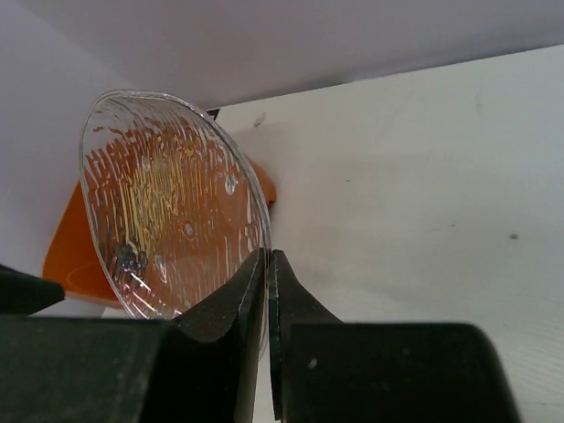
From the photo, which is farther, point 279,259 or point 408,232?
point 408,232

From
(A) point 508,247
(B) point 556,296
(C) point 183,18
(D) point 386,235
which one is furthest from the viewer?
(C) point 183,18

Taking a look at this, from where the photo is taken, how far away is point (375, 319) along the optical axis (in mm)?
379

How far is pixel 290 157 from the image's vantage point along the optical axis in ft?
1.89

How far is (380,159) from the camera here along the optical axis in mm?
460

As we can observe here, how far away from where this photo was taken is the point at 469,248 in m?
0.35

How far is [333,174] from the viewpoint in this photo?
50.2cm

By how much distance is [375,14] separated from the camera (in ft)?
1.39

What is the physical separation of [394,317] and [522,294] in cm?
11.7

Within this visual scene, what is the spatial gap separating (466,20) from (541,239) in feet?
0.81

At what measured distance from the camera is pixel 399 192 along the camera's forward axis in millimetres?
422

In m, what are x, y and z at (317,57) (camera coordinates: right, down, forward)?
(0.053, -0.228, 0.531)

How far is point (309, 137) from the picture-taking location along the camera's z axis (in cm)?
56.6

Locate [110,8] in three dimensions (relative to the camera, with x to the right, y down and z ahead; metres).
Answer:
(-0.280, -0.330, 0.583)

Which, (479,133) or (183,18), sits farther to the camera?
(183,18)

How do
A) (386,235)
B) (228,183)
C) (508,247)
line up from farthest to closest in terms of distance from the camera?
(386,235) → (508,247) → (228,183)

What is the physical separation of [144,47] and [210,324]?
0.70 metres

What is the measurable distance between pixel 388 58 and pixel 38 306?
1.600ft

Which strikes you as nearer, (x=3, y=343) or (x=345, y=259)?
(x=3, y=343)

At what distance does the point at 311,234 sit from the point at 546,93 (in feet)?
0.98

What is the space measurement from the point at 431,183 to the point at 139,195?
1.041 feet

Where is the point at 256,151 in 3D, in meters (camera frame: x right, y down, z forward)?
(-0.046, -0.107, 0.643)

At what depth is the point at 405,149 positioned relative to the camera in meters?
0.44
